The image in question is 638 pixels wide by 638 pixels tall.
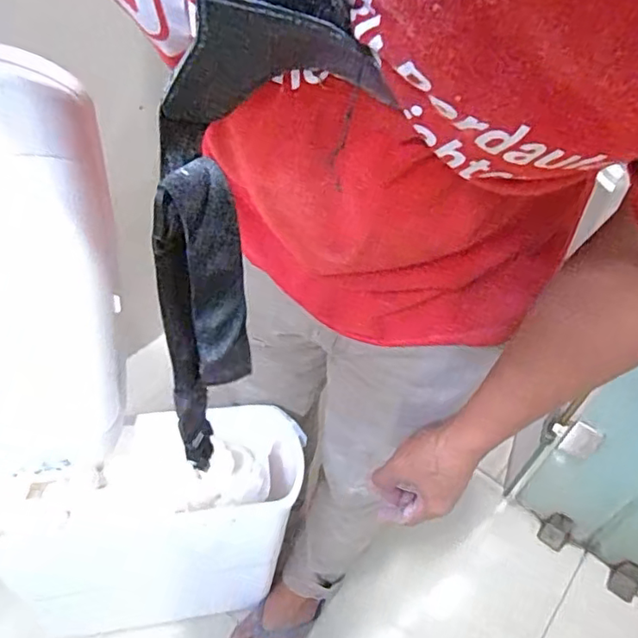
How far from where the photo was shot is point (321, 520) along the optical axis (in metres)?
0.877

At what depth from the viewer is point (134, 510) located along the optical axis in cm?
78.3

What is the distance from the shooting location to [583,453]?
1.039 metres

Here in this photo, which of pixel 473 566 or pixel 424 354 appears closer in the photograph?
pixel 424 354

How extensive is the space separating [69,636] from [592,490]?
0.979 metres

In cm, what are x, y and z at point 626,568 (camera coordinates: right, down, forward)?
(58.6, 47.8, 107.5)

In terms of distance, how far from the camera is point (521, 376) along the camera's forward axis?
0.449 metres

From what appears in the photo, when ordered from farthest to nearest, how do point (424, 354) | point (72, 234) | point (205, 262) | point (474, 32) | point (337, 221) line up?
1. point (424, 354)
2. point (72, 234)
3. point (337, 221)
4. point (205, 262)
5. point (474, 32)

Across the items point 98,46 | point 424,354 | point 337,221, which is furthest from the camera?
point 98,46

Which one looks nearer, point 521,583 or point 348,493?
point 348,493

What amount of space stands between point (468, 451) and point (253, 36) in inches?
14.99

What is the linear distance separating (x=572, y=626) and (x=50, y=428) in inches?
41.97

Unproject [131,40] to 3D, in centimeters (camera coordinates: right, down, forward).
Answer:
(-29.9, -44.0, 93.2)

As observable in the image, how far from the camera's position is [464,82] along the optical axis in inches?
8.19

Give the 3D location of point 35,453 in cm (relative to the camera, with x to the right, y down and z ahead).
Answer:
(-30.1, 14.3, 58.9)

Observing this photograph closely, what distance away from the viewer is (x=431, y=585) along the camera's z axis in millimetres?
1116

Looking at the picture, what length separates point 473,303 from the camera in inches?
19.48

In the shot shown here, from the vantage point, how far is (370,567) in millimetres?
1111

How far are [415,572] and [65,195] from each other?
3.236 feet

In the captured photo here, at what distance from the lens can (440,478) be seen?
0.515 meters

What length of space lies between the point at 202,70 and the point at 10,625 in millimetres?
1058

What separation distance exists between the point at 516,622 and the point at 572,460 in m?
0.332

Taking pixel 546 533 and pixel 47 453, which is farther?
pixel 546 533
